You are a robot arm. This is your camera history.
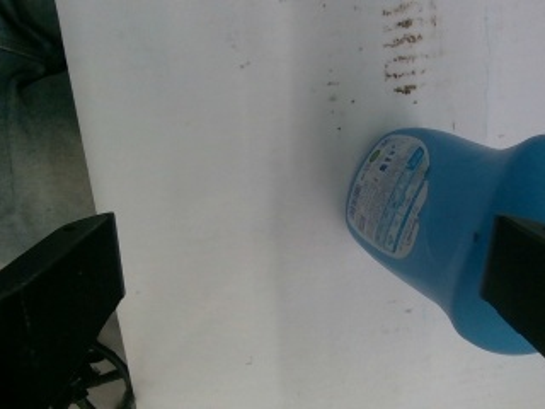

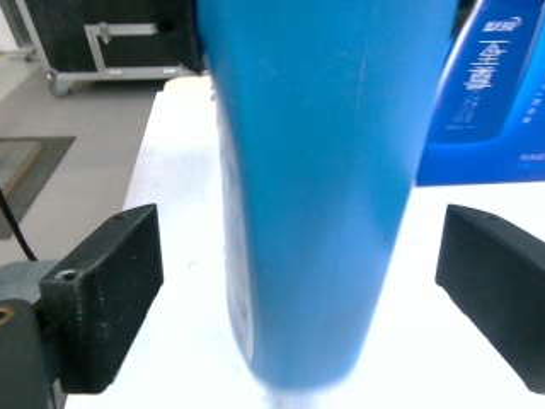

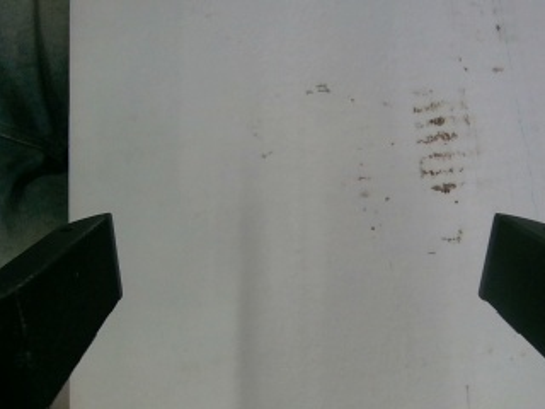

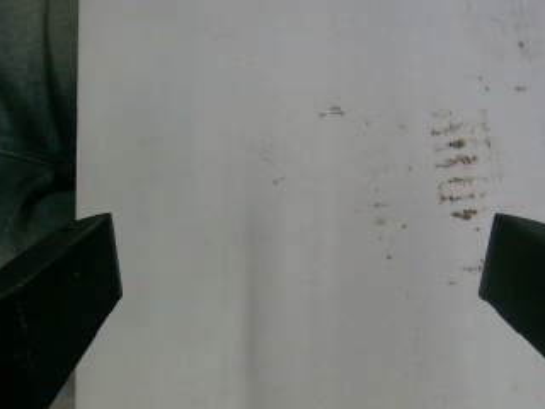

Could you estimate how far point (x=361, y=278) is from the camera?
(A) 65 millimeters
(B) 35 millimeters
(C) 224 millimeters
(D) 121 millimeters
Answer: (C) 224 millimeters
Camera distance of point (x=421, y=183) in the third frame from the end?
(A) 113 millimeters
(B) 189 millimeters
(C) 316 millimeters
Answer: (C) 316 millimeters
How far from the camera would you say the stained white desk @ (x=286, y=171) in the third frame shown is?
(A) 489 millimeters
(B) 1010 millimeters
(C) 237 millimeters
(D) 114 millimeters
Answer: (C) 237 millimeters
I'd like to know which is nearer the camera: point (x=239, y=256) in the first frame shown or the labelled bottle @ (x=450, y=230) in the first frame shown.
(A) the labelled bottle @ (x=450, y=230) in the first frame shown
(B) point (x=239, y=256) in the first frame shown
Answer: (A) the labelled bottle @ (x=450, y=230) in the first frame shown
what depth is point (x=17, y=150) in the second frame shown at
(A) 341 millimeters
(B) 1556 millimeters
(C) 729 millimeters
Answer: (B) 1556 millimeters
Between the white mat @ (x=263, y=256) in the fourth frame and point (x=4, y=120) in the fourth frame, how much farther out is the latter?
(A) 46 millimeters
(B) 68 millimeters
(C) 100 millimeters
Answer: (C) 100 millimeters
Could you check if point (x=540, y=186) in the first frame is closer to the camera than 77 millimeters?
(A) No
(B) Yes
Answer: (A) No
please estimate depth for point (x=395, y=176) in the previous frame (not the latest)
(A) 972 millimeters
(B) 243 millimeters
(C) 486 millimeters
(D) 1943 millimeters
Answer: (B) 243 millimeters
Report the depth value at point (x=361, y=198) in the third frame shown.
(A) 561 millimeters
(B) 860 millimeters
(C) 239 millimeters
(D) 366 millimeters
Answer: (C) 239 millimeters
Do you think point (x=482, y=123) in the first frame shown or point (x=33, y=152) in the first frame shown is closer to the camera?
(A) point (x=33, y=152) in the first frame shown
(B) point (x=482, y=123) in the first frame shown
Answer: (B) point (x=482, y=123) in the first frame shown
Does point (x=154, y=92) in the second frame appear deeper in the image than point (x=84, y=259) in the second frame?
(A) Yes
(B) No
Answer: (A) Yes
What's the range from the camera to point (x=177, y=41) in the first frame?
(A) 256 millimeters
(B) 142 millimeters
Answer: (A) 256 millimeters
